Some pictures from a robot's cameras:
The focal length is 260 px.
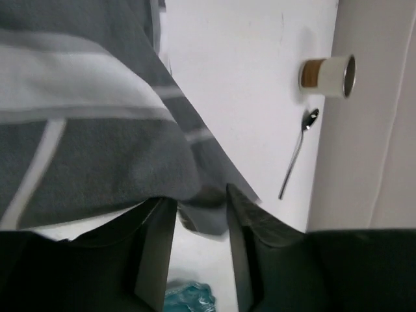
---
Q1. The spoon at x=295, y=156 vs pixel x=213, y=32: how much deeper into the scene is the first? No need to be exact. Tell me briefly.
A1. by 26cm

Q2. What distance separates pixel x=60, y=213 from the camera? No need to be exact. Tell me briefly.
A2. Roughly 15cm from the viewpoint.

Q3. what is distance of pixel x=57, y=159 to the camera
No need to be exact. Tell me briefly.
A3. Its depth is about 15cm.

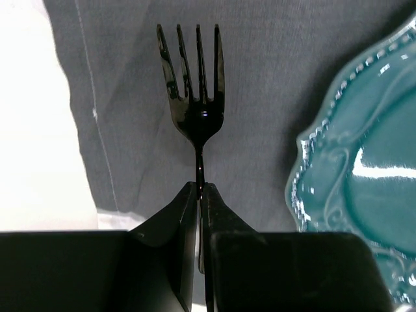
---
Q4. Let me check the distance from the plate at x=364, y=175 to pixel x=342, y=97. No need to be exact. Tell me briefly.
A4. Approximately 6cm.

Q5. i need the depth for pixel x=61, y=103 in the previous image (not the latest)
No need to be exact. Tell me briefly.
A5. Approximately 15cm.

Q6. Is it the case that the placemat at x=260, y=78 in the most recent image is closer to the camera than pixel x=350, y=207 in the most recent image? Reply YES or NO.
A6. YES

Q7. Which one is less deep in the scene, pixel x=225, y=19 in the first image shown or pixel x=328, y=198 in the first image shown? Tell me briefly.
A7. Pixel x=225, y=19 in the first image shown, I think.

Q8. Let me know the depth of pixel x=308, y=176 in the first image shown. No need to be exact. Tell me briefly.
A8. It's 64cm away.

